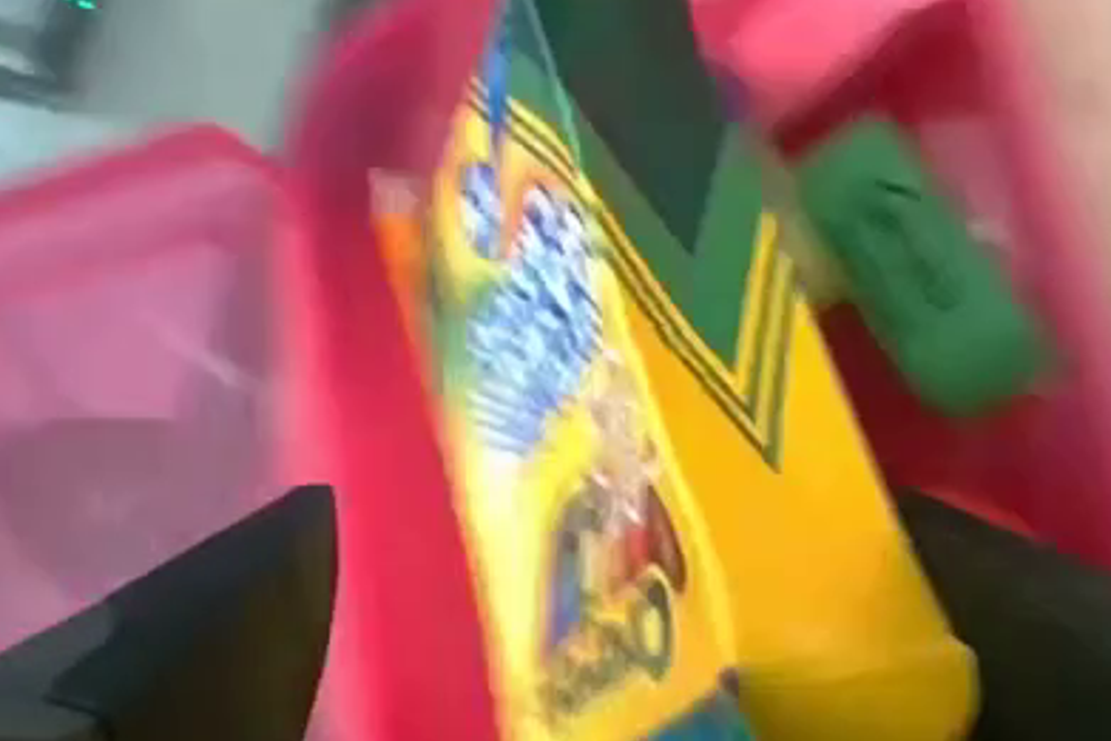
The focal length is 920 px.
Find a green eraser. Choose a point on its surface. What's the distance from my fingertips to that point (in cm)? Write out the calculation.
Where the fingertips would meet: at (603, 530), depth ≈ 11.0 cm
Green eraser: at (956, 330), depth ≈ 14.2 cm
Forward = object depth - fingertip depth = 14.2 - 11.0 = 3.2 cm
Right of the fingertips ≈ 5.8 cm
Down from the fingertips ≈ -2.5 cm
Distance = √(forward² + right² + down²) = √(3.2² + 5.8² + (-2.5)²) = 7.1 cm
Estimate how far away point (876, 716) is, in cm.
8.0
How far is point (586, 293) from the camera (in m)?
0.106
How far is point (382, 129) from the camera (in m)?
0.202
